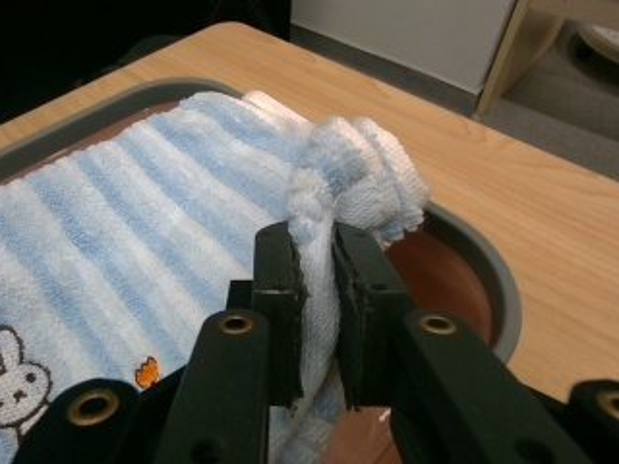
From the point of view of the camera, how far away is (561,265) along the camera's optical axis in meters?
0.250

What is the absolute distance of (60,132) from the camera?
178 millimetres

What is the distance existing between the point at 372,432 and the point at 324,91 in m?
0.271

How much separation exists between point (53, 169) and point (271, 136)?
85 millimetres

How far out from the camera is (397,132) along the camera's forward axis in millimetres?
325

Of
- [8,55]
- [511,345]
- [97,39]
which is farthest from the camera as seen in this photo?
[97,39]

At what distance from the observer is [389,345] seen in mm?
75

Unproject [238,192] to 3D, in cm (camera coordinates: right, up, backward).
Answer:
(-2.6, 1.5, -15.3)

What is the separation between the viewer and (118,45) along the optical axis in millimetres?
1292

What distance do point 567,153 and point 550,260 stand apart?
3.772 ft

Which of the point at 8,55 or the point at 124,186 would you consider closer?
the point at 124,186

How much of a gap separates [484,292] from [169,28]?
1539 millimetres

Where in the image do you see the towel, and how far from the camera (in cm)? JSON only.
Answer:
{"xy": [155, 232], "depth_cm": 14.3}

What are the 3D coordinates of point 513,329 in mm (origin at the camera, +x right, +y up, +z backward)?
(57, -28, -124)

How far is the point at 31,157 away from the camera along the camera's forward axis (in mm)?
173

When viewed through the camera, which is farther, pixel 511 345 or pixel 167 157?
pixel 167 157

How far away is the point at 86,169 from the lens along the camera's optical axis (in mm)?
155

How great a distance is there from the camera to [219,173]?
160 millimetres
